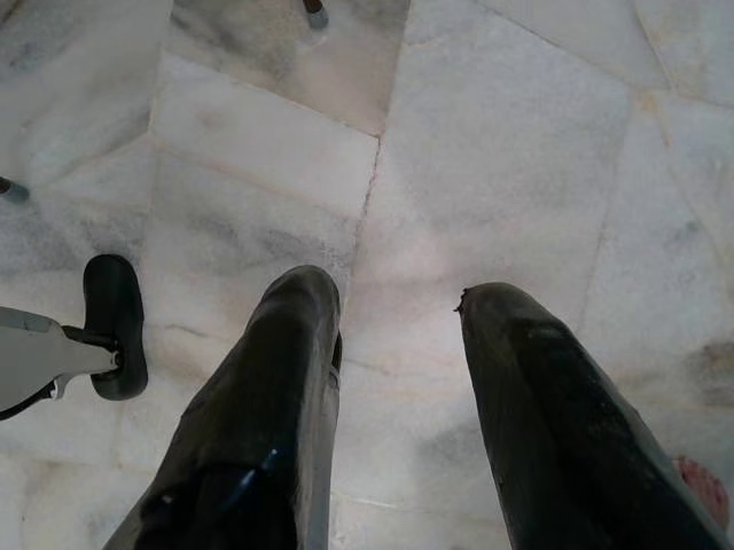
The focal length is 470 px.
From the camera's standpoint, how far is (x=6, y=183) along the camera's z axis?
1.963 ft

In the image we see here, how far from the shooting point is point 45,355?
44.8 centimetres

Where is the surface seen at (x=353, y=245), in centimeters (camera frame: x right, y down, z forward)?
(-1.9, -3.7, 64.0)

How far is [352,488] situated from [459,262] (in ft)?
1.167

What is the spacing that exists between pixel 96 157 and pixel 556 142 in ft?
2.076

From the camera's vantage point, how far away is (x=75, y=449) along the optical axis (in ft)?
2.134

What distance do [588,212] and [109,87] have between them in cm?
68.1

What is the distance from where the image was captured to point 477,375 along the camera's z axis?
0.282 feet

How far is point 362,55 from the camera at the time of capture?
2.054ft

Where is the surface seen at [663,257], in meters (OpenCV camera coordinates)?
(0.422, -0.022, 0.655)

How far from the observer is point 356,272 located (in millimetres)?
643

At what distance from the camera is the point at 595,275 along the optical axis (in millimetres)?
654

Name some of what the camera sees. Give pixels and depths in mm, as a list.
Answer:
- marble floor (517, 127): 639 mm

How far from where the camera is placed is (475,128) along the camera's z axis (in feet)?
2.092

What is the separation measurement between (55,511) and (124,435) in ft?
0.490
